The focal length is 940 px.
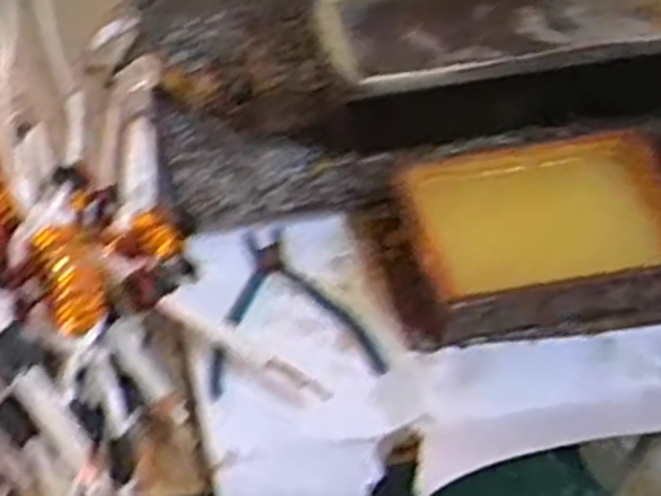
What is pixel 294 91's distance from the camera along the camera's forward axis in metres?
0.801

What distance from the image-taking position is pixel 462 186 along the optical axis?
2.511 ft

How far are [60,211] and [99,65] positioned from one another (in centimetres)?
24.0

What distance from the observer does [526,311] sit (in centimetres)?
72.3

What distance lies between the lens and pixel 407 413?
0.683 m

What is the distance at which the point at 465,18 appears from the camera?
2.771 feet

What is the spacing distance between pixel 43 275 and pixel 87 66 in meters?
0.303

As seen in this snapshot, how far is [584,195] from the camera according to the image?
0.746 metres

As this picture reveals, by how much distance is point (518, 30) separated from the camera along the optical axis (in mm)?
817

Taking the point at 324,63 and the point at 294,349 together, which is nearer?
the point at 294,349

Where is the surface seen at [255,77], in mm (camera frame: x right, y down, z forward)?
(-66, -150, 814)

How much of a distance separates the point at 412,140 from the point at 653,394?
11.08 inches

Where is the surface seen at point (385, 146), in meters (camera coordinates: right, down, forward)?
(0.048, -0.089, 0.827)

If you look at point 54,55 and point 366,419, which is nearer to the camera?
point 366,419

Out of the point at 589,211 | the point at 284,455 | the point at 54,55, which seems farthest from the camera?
the point at 54,55

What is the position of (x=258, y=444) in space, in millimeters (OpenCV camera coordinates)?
(-51, 138, 669)

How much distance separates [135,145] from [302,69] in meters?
0.155

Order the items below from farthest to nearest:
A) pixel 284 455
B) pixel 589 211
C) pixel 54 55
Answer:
1. pixel 54 55
2. pixel 589 211
3. pixel 284 455

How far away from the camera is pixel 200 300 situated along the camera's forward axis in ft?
2.263

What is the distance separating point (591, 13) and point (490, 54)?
0.121 metres

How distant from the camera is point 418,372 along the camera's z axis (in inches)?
27.89

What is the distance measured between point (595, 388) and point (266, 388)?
24.1 centimetres
